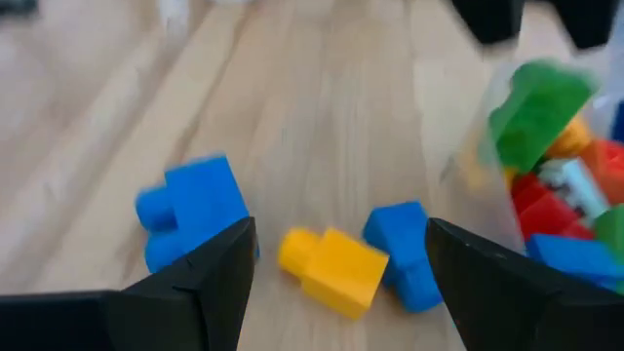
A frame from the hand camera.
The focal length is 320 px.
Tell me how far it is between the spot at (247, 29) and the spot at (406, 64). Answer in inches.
7.0
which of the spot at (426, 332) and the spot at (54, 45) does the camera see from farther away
spot at (54, 45)
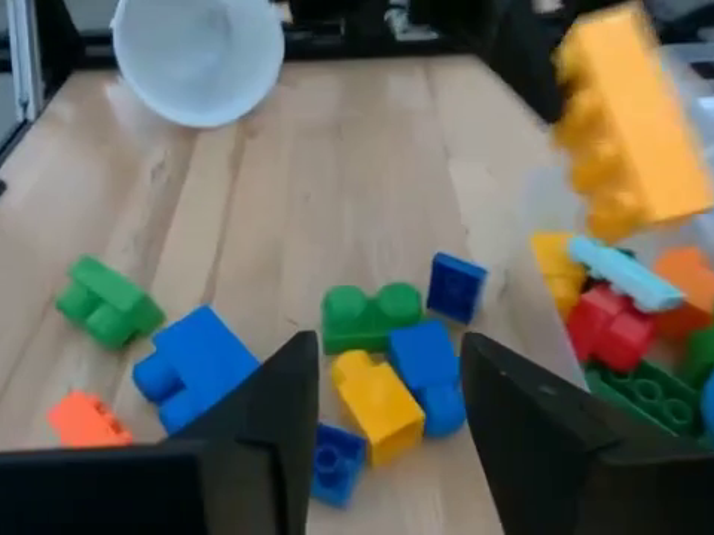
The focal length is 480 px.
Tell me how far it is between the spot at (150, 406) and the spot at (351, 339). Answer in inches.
4.9
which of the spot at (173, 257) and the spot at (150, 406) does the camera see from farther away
spot at (173, 257)
